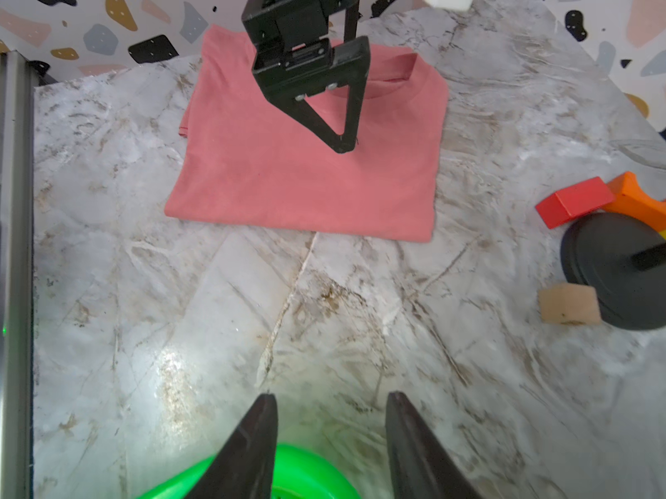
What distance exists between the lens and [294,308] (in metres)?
0.25

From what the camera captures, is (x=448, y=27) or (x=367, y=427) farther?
(x=448, y=27)

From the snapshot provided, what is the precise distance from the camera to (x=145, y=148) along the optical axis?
0.30 meters

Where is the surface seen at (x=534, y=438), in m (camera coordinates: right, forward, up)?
(0.164, 0.229, -0.144)

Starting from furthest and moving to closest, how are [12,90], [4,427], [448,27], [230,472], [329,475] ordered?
[448,27] → [12,90] → [4,427] → [329,475] → [230,472]

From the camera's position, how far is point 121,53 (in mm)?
376

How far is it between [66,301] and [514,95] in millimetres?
534

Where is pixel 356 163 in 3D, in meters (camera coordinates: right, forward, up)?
(0.025, 0.294, 0.085)

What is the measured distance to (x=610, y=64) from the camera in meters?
0.40

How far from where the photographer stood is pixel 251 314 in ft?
0.82

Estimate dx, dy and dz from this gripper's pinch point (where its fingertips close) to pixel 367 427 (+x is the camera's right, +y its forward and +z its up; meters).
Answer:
(0.027, 0.130, -0.083)

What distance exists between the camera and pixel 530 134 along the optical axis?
33.9cm

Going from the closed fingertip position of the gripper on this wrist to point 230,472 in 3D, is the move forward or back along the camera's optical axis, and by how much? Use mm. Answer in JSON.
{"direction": "back", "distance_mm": 34}

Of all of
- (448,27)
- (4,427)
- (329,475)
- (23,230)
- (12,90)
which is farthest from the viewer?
(448,27)

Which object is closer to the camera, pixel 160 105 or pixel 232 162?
pixel 232 162

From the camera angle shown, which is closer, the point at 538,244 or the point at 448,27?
the point at 538,244

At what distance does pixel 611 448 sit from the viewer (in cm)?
23.0

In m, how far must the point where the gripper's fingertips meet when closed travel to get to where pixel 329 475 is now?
0.07

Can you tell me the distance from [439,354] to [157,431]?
0.23m

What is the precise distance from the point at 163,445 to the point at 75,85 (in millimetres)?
381

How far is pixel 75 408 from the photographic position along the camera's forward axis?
0.22 m

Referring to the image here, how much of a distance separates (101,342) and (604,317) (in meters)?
0.45

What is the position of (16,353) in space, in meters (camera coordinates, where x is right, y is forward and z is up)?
(-0.260, 0.229, -0.080)

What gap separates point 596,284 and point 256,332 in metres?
0.31

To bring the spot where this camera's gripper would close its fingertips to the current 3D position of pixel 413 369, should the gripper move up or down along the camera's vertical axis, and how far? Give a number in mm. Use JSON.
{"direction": "down", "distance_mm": 46}

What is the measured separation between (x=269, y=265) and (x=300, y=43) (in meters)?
0.17

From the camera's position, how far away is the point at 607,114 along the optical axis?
35.8cm
